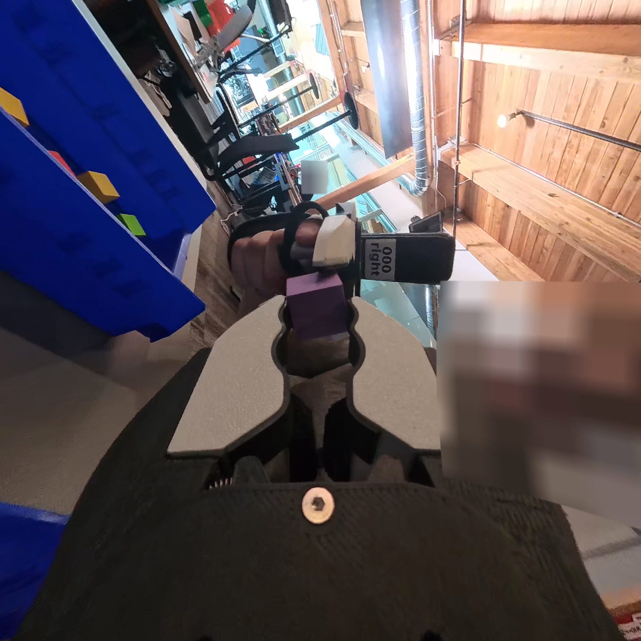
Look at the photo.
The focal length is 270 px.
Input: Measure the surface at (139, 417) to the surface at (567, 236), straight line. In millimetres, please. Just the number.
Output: 3523
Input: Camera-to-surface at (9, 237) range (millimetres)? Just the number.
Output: 176
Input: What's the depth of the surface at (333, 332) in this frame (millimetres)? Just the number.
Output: 129
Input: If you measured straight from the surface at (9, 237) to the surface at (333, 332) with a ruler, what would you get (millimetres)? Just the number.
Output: 223
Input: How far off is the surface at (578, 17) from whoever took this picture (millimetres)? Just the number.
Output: 2077
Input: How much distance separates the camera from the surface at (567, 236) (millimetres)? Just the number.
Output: 2537
